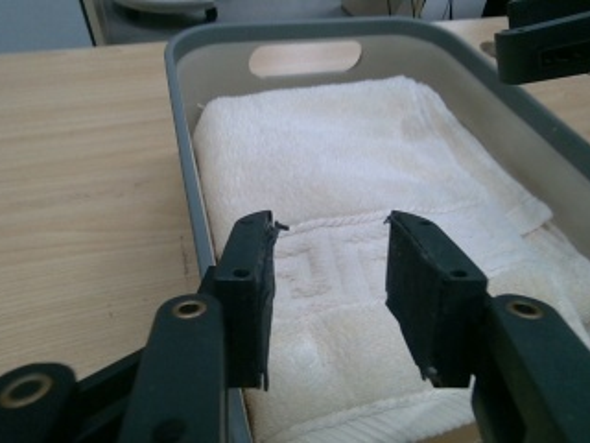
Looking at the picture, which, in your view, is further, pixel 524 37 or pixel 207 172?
pixel 207 172

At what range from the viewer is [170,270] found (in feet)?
0.763

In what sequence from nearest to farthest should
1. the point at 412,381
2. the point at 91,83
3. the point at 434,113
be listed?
the point at 412,381, the point at 434,113, the point at 91,83

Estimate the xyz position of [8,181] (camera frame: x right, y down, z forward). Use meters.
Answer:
(-0.195, -0.027, 0.267)

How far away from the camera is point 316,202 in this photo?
20.1 centimetres

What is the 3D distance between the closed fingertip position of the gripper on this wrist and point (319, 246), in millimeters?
72

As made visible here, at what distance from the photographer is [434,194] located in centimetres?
22.0

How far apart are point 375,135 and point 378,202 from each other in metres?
0.060

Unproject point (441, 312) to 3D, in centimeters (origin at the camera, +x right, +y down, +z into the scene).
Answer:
(2.7, 1.7, 7.4)

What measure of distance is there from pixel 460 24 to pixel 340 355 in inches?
20.15

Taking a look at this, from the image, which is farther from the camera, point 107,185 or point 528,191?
point 107,185

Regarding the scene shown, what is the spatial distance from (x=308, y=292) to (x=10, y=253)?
0.183m

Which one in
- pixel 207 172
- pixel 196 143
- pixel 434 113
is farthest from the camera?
pixel 434 113

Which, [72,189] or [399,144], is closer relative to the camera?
[399,144]

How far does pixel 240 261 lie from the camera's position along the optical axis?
8.0 cm

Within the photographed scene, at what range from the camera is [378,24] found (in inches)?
11.06

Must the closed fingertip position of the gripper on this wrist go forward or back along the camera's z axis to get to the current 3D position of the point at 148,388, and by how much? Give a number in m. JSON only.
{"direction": "back", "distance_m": 0.062}

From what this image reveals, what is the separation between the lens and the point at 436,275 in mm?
75

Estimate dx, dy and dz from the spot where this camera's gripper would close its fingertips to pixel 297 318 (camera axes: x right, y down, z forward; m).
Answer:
(-0.007, 0.032, 0.049)

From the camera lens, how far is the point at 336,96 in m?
0.265

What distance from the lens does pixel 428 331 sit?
7.8cm

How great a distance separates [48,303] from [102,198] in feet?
0.260

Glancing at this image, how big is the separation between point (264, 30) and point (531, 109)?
169mm

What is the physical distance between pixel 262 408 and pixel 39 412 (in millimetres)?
102

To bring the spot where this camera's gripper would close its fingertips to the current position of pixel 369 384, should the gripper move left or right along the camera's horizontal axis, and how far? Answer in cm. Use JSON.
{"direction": "right", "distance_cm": 1.9}

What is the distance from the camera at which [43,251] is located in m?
0.233

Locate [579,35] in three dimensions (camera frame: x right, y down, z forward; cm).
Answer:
(11.6, -7.6, 16.4)
